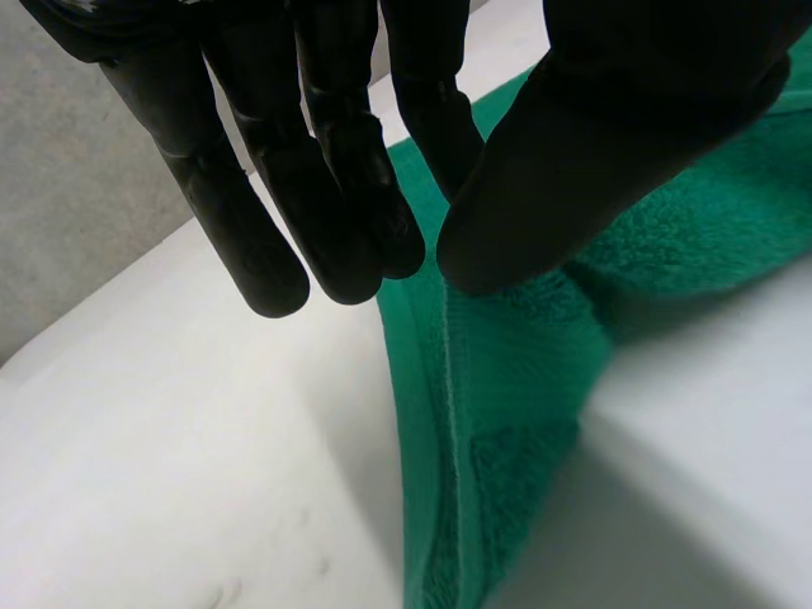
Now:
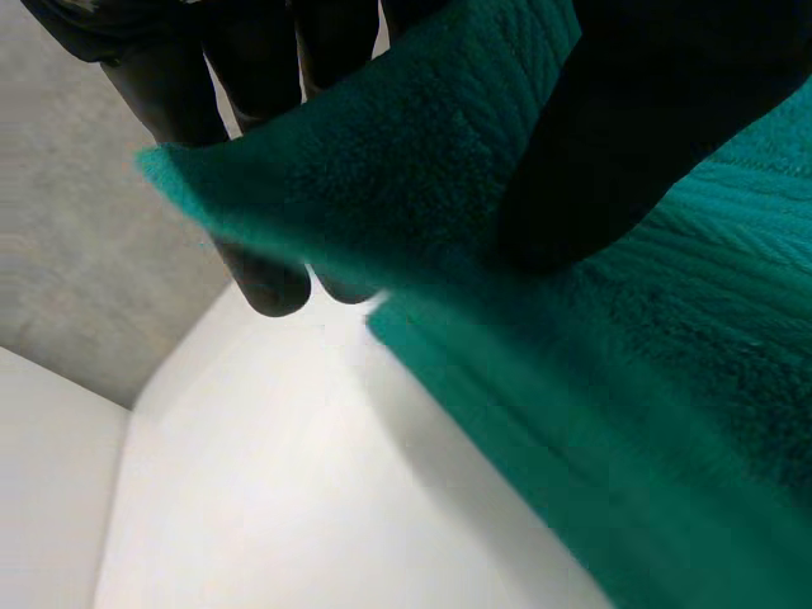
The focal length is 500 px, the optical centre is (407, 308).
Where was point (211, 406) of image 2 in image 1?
[63, 383]
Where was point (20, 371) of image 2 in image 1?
out of view
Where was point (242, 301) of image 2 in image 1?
[122, 293]
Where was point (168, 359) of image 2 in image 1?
[44, 331]
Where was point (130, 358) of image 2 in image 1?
[5, 324]
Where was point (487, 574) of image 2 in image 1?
[178, 524]
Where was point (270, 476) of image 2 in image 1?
[84, 448]
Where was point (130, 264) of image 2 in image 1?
[21, 238]
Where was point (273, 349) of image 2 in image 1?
[126, 345]
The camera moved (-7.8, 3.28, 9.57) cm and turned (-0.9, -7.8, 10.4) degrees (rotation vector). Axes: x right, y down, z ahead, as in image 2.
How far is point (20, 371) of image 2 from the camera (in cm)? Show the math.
In image 1: out of view, so can't triangulate
Estimated depth ≈ 50.8 cm
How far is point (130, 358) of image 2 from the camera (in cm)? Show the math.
In image 1: (5, 324)
Lens distortion: small
With the camera's turn undone = (5, 324) rotated by (0.9, 7.8, -10.4) degrees = (114, 375)
Parallax in y = 375 - 358 = 17 px
Pixels from centre = 375 - 308 = 67 px
Depth = (focal length × move down - pixels from centre × move ahead) / parallax = (500 × 3.28 - 67 × 9.57) / 17 = (1640 - 641.19) / 17 = 998.81 / 17 = 58.8 cm
